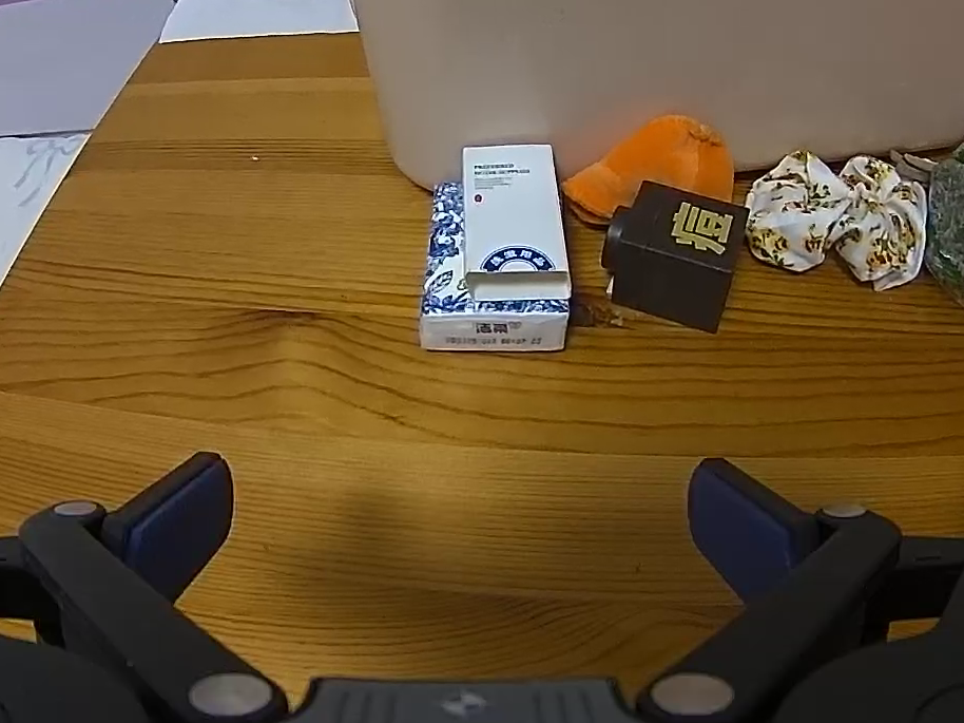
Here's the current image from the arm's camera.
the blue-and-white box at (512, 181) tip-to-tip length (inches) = 2.7
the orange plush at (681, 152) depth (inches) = 10.4
